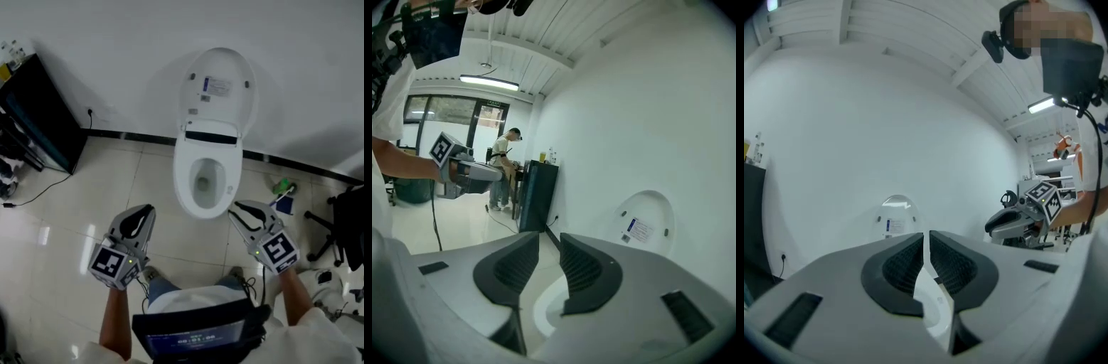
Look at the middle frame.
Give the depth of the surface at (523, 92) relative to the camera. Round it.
93 in
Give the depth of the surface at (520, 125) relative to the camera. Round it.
105 in
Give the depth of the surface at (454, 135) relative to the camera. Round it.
83 in
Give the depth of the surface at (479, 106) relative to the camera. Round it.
87 in
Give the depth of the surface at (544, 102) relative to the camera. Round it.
94 in
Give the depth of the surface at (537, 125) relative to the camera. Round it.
101 in
